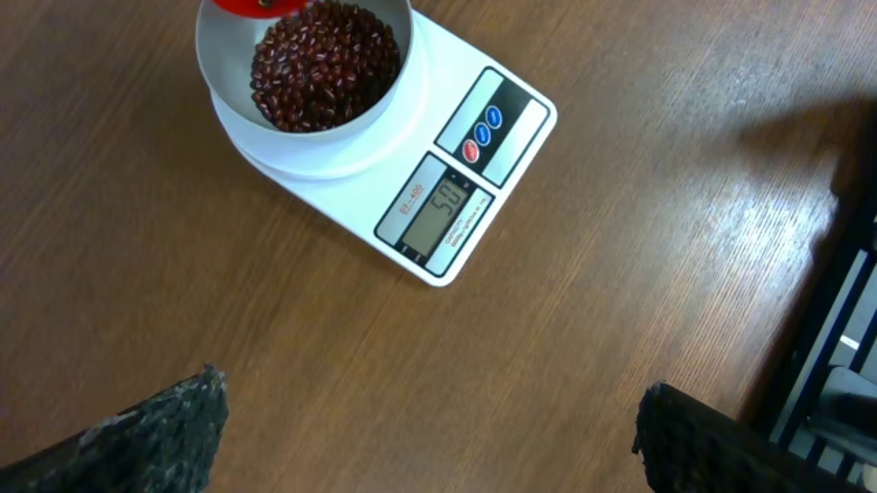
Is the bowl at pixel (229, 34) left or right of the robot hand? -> Left
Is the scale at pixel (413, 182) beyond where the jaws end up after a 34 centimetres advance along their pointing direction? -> Nope
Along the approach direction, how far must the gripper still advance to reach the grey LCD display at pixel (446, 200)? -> 21.3 centimetres
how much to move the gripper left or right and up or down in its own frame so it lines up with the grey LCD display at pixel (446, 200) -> Right: 0.5 centimetres, down: 3.2 centimetres
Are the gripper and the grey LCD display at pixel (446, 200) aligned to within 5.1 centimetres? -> Yep
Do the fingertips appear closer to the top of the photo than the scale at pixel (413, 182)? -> Nope
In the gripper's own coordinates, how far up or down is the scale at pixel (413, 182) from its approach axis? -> Down: 2.0 centimetres
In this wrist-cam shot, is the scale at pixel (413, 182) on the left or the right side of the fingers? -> Left
